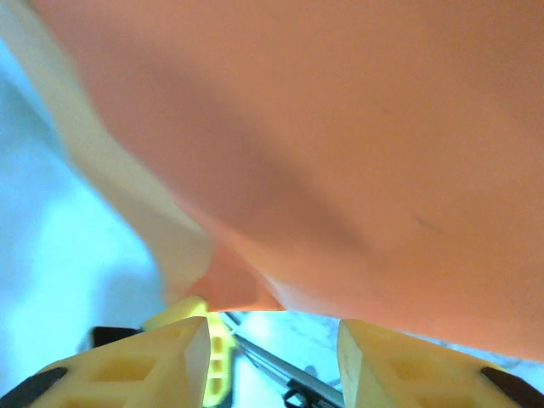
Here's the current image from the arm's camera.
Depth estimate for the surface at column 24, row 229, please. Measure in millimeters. Depth: 506 millimeters.
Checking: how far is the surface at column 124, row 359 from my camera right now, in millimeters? Maybe 71 millimeters.
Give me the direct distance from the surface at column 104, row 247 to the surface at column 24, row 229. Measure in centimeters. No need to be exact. About 12 centimeters apart.
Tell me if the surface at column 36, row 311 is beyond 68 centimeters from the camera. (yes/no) No.
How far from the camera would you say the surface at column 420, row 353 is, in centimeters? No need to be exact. Looks like 7 centimeters.
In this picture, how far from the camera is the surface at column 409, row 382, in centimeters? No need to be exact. About 6 centimeters.
